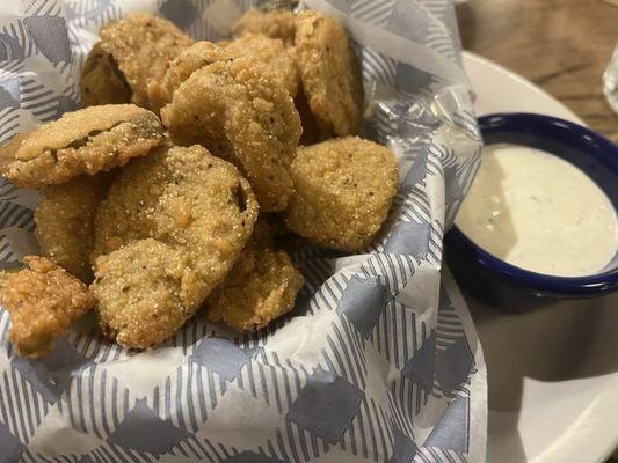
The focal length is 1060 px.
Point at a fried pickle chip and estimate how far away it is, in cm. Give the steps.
Location: (167, 241)
Endpoints: (116, 340), (211, 155)
Apparent size = √((211 - 116)² + (340 - 155)²) = 208 px
Physical size ≈ 5.5 cm
Depth = focal length · physical size / apparent size = 1060 · 5.5 / 208 = 28.0 cm
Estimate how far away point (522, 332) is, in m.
0.35
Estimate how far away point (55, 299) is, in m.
0.27
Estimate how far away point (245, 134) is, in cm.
28.5
